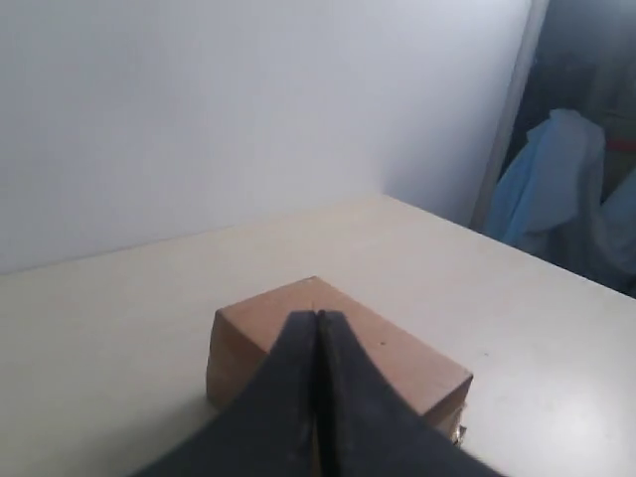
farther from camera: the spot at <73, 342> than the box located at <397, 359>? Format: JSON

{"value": true}

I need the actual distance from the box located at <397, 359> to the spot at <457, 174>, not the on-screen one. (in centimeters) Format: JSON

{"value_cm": 104.4}

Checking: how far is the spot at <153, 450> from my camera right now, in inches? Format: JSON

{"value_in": 16.6}

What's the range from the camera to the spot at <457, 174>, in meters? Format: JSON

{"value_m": 1.378}

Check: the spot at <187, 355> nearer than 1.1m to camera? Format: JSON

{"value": true}

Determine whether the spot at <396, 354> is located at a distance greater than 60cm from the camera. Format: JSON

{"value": false}

